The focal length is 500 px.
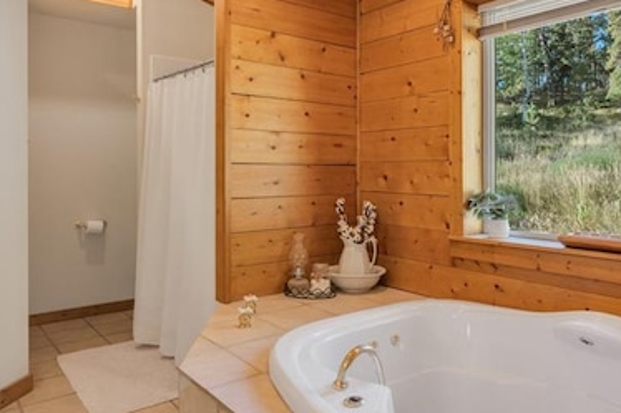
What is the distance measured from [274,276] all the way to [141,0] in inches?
86.5

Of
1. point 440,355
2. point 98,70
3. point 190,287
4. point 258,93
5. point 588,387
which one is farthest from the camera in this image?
point 98,70

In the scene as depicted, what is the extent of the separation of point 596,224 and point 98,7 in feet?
11.1

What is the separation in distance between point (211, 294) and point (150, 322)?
772 mm

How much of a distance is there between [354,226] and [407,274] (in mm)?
389

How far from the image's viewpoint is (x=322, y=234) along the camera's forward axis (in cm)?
272

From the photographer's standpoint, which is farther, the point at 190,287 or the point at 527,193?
the point at 190,287

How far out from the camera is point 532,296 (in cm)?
204

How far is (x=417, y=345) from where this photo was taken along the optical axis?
206 centimetres

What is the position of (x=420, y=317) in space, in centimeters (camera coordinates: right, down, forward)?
(47, 46, 210)

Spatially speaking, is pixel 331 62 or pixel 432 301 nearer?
pixel 432 301

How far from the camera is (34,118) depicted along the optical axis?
3771 millimetres

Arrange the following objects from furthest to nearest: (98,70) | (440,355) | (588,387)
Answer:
(98,70)
(440,355)
(588,387)

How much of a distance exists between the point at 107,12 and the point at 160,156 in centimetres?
127

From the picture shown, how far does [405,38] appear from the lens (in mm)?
2467

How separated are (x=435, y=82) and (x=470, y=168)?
45cm

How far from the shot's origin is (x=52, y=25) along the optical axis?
3.76 metres

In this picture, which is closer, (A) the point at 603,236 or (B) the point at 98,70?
(A) the point at 603,236

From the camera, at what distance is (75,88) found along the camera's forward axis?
3891 millimetres

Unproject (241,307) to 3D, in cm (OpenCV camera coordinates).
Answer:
(-29, 43, 224)

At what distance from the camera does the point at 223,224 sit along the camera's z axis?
7.85 ft

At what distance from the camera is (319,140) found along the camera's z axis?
2654mm

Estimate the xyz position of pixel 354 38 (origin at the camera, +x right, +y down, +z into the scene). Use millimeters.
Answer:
(250, -940, 2726)
